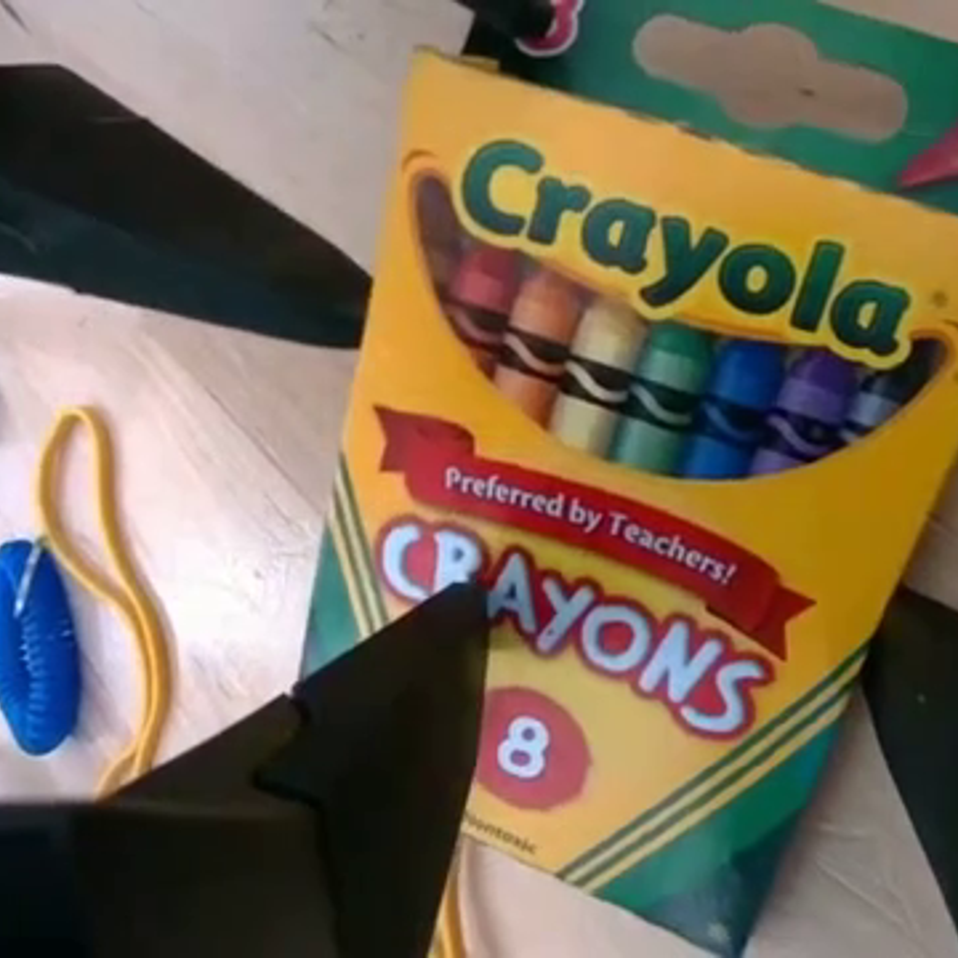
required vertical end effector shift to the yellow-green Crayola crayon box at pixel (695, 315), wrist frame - up by 3.9 centimetres
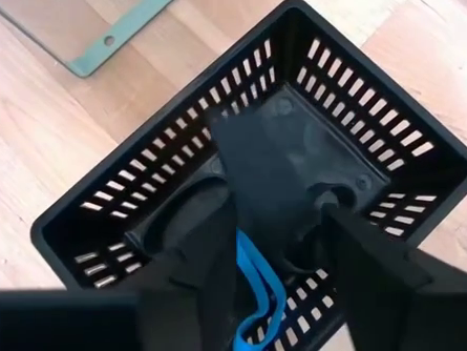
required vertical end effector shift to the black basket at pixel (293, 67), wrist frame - up by 3.7 centimetres
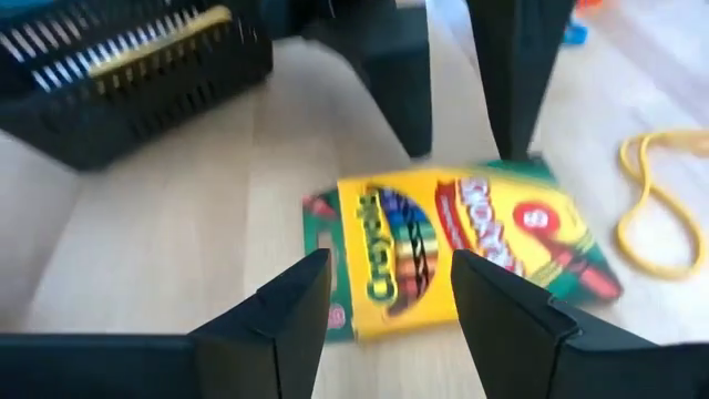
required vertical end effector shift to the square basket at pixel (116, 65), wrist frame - up by 5.9 centimetres
